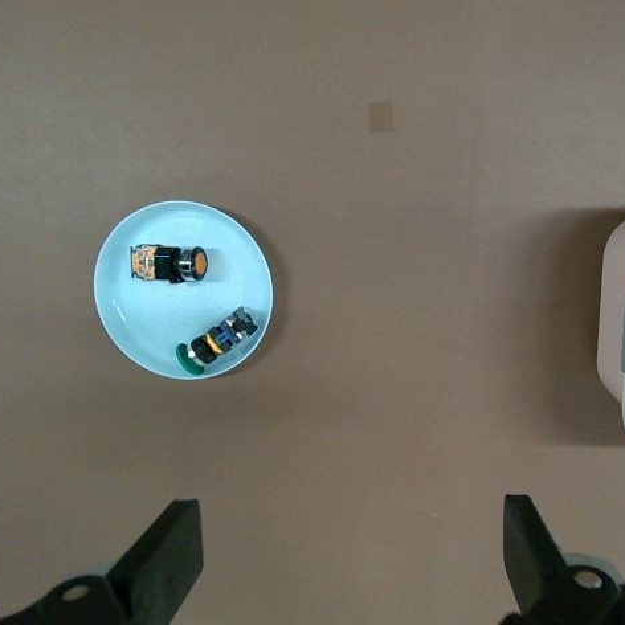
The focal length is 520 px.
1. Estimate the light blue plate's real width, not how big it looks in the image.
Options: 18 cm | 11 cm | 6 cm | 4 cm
18 cm
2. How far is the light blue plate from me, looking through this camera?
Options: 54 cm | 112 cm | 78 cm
54 cm
